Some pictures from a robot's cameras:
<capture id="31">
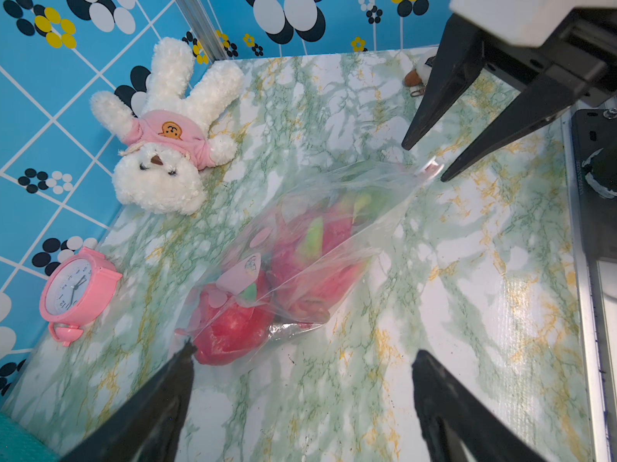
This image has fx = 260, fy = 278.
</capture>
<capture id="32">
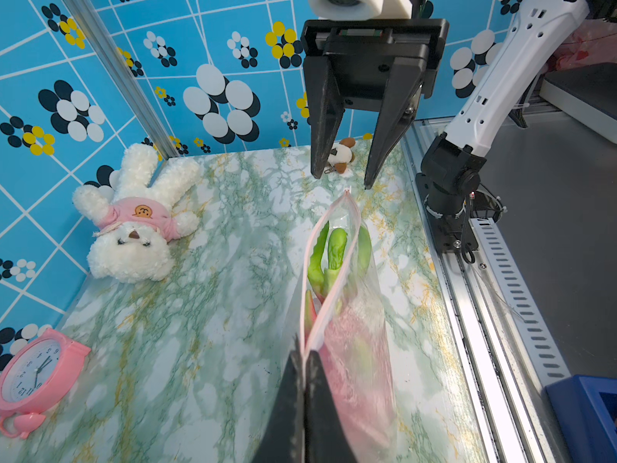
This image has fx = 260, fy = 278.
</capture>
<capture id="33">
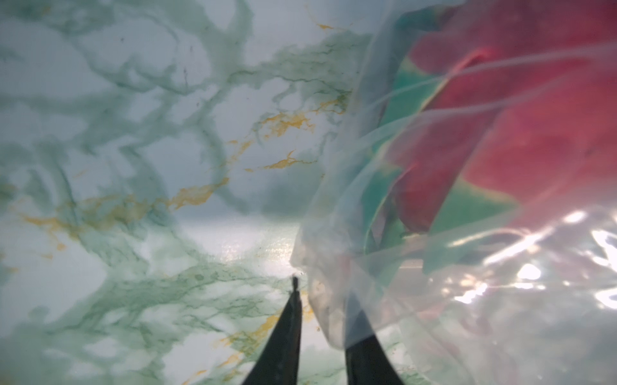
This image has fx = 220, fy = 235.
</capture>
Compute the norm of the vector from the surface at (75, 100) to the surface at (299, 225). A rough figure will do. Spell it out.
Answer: Thirteen centimetres
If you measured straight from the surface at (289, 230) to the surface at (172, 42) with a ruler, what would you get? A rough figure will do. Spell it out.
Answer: Twelve centimetres
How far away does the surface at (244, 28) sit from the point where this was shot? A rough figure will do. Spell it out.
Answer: Twelve centimetres
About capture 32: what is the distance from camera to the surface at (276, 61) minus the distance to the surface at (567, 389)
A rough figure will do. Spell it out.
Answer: Thirty-two centimetres
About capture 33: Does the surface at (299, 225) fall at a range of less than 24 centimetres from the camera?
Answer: Yes
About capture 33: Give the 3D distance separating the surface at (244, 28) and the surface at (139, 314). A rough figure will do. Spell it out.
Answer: Seventeen centimetres
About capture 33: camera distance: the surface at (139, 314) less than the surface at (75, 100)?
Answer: No
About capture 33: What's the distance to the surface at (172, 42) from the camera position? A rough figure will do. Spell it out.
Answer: Eleven centimetres
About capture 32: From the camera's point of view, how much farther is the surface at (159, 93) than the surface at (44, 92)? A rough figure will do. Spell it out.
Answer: Twenty-two centimetres
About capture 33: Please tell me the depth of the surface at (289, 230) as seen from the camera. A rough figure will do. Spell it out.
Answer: Fourteen centimetres
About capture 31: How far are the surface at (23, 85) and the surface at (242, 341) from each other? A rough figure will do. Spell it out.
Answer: Fifty centimetres
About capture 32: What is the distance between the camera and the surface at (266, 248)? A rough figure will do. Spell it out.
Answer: Fifty-five centimetres
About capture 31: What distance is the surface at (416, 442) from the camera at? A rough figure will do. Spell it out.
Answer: Twenty-seven centimetres
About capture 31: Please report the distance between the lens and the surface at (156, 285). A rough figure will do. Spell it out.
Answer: Forty-one centimetres
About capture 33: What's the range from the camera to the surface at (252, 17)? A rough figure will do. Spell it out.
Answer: Twelve centimetres
